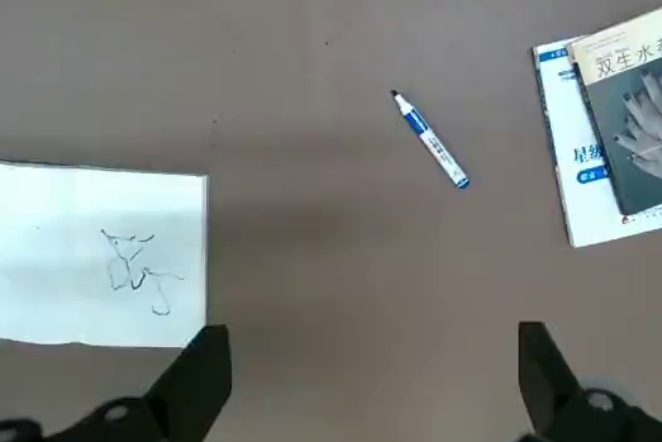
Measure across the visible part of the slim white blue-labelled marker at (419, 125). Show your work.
Actual span ≈ 13.6 cm
Edge pixels: (393, 90), (465, 186)
Span in pixels = √((465 − 393)² + (186 − 90)²) = 120 px
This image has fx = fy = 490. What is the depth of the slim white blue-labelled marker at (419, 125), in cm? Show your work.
Depth = focal length × actual span / span in pixels = 490 × 13.6 / 120 = 55.5 cm
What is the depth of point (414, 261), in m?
0.582
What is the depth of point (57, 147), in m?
0.552
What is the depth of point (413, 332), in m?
0.595
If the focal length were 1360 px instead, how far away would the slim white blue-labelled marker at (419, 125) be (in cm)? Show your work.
Depth = focal length × actual span / span in pixels = 1360 × 13.6 / 120 = 154.1 cm
